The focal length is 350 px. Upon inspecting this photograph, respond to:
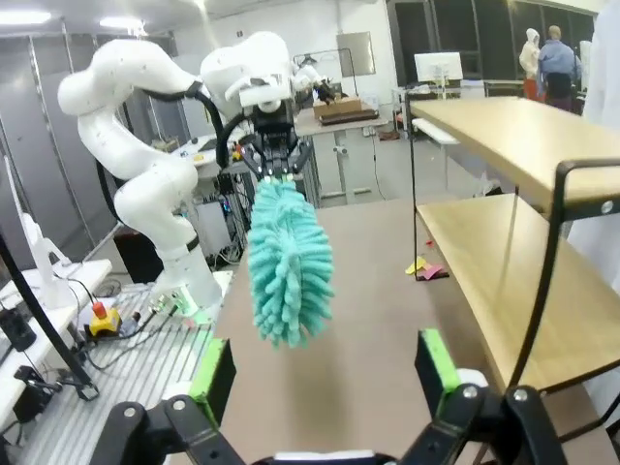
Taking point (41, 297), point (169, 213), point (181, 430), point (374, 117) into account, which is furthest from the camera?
point (374, 117)

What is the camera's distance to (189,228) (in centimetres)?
85.3

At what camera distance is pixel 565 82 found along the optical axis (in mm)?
3229

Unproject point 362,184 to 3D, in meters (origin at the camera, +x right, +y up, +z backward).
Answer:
(0.531, 0.577, -3.483)

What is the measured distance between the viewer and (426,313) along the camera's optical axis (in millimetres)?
575

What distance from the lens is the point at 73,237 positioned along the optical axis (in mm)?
3223

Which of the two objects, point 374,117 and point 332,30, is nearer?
point 374,117

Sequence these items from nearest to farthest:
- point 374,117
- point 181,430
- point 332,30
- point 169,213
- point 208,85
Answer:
point 181,430 < point 208,85 < point 169,213 < point 374,117 < point 332,30

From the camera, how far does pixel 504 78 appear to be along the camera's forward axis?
5164 millimetres

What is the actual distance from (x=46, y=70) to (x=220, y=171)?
259.6cm

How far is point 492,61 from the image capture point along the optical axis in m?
5.06

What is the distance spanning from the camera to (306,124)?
88.22 inches

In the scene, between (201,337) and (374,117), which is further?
(374,117)

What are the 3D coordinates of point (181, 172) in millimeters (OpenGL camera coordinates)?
(-319, 169, -813)

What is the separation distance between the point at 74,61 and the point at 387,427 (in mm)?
4461

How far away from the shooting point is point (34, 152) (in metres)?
2.62

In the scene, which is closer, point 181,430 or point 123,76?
point 181,430

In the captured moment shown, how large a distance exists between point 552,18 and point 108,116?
665.1cm

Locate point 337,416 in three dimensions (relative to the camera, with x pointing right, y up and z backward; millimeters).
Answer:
(37, -237, -432)

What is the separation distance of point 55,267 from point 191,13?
471.3cm

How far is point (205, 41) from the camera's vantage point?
4.72 metres

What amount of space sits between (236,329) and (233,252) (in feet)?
6.40

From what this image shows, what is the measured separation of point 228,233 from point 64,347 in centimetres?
200.6
